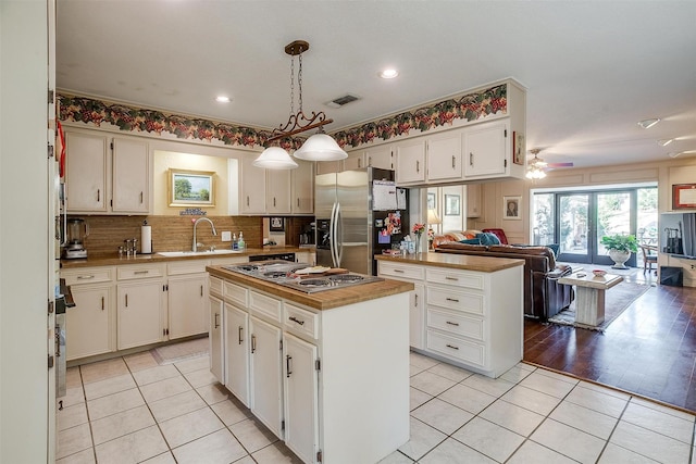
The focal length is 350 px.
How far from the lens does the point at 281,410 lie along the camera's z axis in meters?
1.95

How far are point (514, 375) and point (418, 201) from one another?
6.95 ft

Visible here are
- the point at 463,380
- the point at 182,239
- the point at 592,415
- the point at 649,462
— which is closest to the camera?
the point at 649,462

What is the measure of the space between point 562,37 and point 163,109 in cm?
379

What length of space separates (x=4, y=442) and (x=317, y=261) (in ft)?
11.2

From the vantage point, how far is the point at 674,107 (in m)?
3.91

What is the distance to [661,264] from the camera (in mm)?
7137

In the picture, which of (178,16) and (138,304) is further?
(138,304)

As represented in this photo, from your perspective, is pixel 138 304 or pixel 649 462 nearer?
pixel 649 462

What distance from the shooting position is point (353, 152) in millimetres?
4680

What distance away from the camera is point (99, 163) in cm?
349

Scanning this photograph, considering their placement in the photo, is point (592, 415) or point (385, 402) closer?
point (385, 402)

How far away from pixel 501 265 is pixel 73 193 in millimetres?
3992

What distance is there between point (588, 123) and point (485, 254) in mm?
2191

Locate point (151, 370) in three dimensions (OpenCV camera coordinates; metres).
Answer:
(-1.74, 1.22, 3.09)

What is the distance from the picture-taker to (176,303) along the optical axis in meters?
3.65

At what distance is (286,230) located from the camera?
5.11m

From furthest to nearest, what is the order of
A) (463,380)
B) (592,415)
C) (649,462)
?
(463,380), (592,415), (649,462)

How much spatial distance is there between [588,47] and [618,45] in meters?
0.19

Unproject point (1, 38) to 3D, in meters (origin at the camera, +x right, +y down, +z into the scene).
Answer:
(-1.15, -0.64, 1.16)

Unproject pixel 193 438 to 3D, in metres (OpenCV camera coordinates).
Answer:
(-0.94, 1.26, 2.12)

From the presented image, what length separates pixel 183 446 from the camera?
2049 millimetres

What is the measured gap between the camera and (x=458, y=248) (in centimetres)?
479
